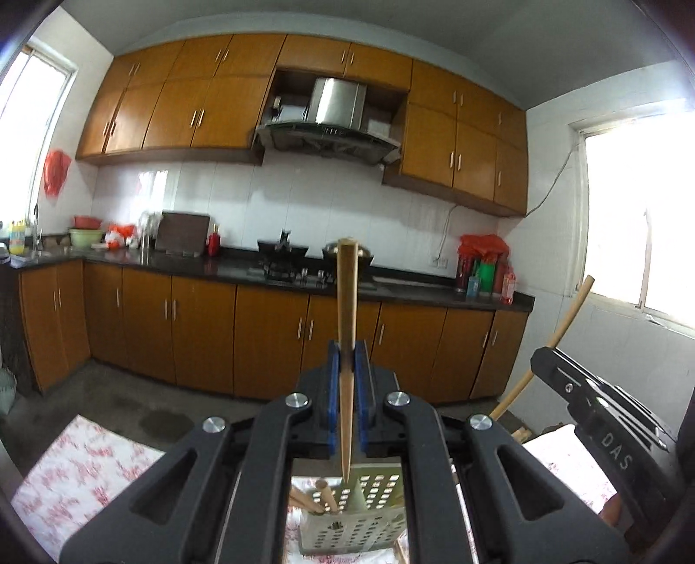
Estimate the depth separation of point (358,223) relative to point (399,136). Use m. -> 0.34 m
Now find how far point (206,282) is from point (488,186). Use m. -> 1.93 m
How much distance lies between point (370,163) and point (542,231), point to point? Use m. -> 1.40 m
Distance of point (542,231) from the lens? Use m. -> 1.57 m
